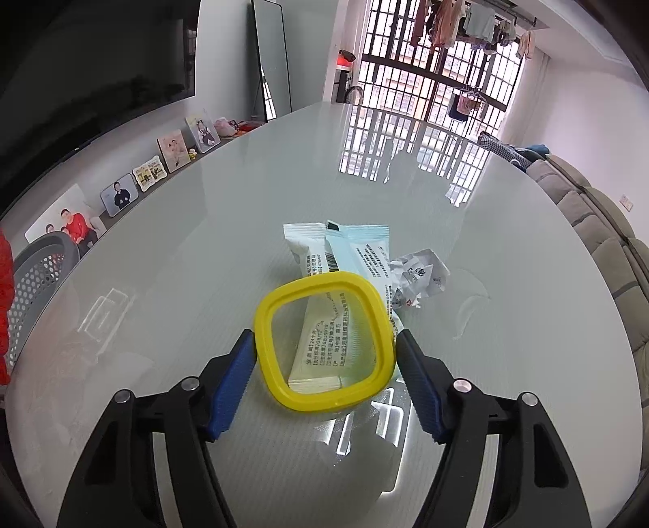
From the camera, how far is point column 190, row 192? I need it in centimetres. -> 24.2 cm
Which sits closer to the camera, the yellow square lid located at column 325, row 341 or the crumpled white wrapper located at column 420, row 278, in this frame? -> The yellow square lid
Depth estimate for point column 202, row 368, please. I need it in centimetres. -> 12.5 cm
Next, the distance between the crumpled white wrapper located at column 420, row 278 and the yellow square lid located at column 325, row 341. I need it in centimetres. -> 7.3 cm
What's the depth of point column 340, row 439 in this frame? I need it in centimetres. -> 11.0 cm
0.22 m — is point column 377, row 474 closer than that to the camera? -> Yes
